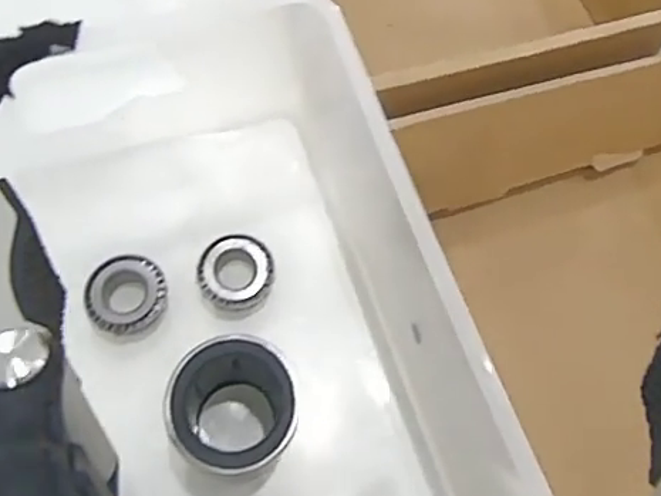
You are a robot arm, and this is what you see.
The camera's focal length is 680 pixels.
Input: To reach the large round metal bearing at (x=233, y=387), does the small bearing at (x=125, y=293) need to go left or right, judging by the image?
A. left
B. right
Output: B
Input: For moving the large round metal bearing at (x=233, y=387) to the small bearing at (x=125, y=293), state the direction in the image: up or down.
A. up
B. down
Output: A
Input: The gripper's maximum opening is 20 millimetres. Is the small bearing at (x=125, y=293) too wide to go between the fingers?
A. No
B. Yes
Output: B
